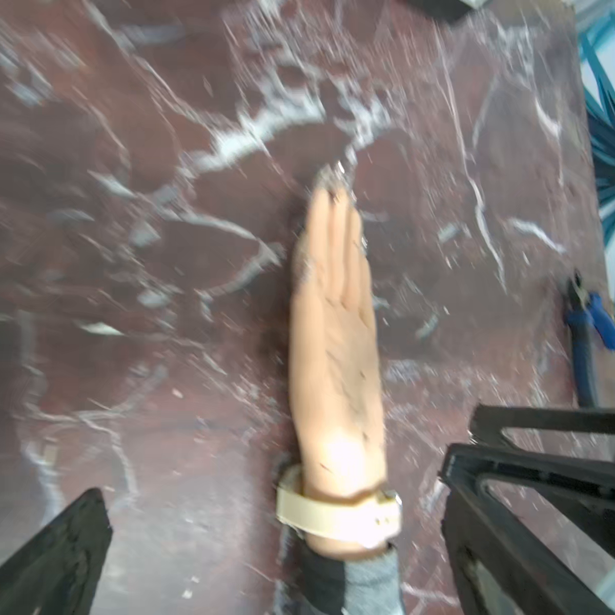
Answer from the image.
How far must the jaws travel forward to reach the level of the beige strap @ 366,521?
About 43 millimeters, forward only.
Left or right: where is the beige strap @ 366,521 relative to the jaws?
Right for the beige strap @ 366,521.
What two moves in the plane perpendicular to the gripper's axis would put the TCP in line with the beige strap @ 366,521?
Move the gripper 45 millimeters to the right and 75 millimeters down.
